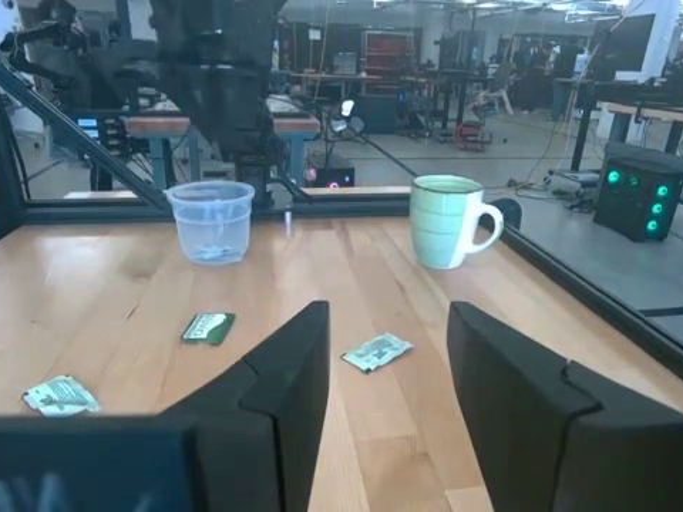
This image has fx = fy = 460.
Prompt: Could you estimate how far the bin seen at (209, 221) is from the camera? Roughly is fine.
Response: 0.6 m

Prompt: Tell me how far it is between the point at (263, 303) and the point at (285, 154). Roughly is fine.
Response: 0.3 m

Prompt: how far the point at (561, 195) from the bin seen at (209, 221)
Roughly is fine.
Response: 4.2 m

